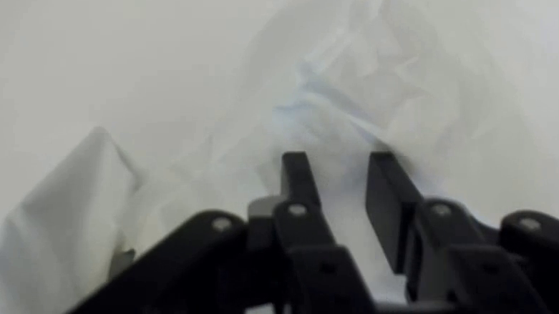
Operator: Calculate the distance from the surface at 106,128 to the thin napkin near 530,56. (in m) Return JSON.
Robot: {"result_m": 0.156}
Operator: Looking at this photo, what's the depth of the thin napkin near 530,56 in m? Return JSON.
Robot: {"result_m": 0.198}
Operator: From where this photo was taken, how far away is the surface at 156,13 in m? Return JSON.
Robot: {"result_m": 0.184}
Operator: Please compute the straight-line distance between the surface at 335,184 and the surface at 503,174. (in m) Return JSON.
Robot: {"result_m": 0.062}
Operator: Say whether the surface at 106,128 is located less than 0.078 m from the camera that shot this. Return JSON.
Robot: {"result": false}
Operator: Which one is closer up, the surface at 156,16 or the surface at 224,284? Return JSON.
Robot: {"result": "surface at 224,284"}
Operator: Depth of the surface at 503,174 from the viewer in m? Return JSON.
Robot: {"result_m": 0.195}
